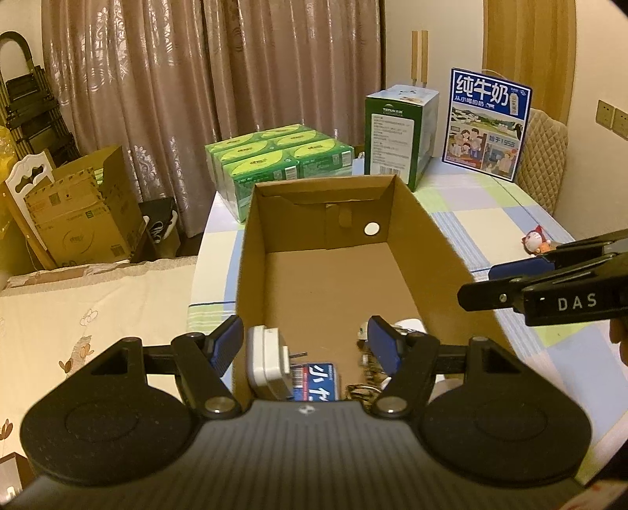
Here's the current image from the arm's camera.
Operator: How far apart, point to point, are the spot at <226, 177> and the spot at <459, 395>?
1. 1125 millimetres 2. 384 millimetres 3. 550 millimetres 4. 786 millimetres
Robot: 3
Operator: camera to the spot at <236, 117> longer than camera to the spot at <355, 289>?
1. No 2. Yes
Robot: 2
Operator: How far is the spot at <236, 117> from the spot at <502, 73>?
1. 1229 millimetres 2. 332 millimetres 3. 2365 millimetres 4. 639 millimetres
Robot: 1
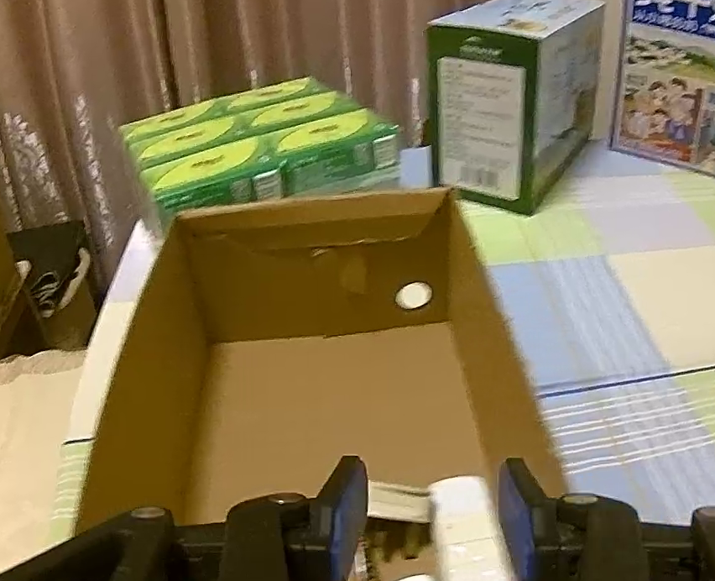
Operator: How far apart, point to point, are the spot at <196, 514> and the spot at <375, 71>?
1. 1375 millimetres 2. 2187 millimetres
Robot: 1
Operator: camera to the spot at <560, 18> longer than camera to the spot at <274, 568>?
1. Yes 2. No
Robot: 1
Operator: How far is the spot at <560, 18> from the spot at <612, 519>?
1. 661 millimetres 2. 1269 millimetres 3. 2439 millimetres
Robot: 1
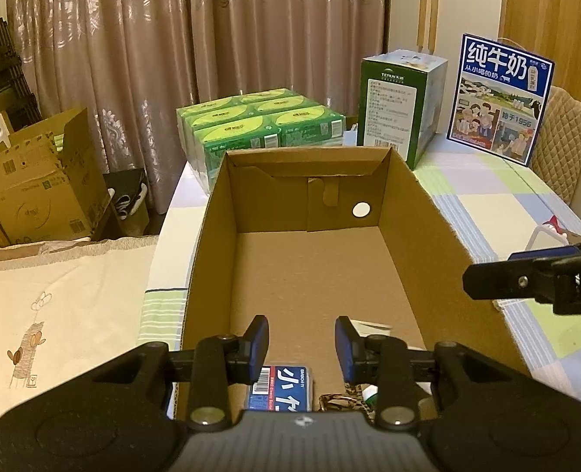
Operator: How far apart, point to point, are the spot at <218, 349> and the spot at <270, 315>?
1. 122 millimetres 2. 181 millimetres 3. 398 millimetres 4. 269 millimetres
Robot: 4
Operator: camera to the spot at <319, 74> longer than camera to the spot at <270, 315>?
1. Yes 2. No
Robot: 1
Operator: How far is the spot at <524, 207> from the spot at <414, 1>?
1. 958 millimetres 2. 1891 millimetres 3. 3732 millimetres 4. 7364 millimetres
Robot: 1
